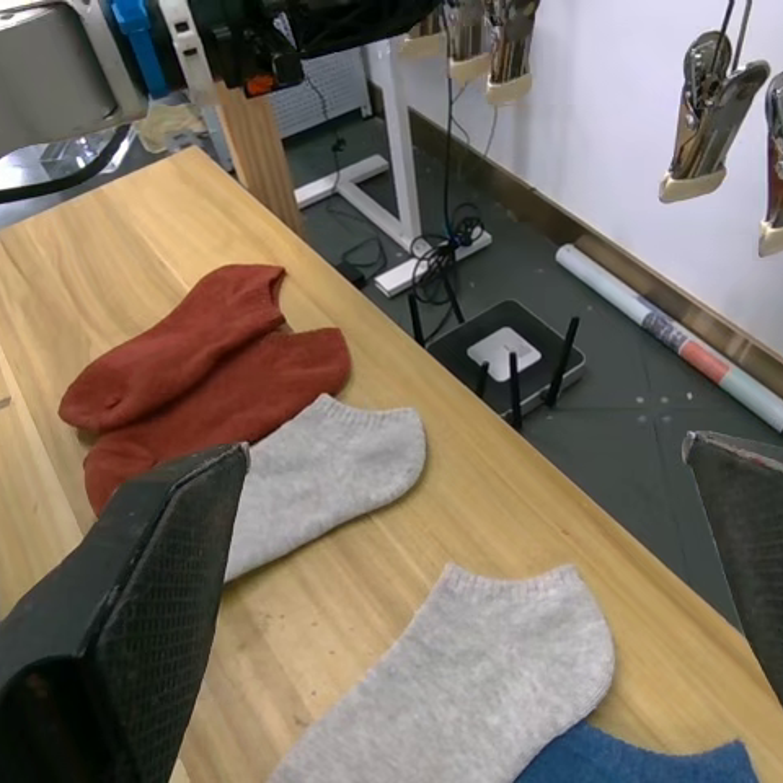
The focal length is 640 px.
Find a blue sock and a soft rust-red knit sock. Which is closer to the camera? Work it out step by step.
Blue sock: pixel (584, 754), depth ~ 25.5 cm
Soft rust-red knit sock: pixel (229, 310), depth ~ 46.2 cm
Depths: 25.5 < 46.2
Closer to the camera: blue sock
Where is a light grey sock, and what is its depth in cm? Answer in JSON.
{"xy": [335, 464], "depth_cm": 36.5}
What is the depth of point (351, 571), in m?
0.329
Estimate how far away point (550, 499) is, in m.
0.343
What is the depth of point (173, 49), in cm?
24.8
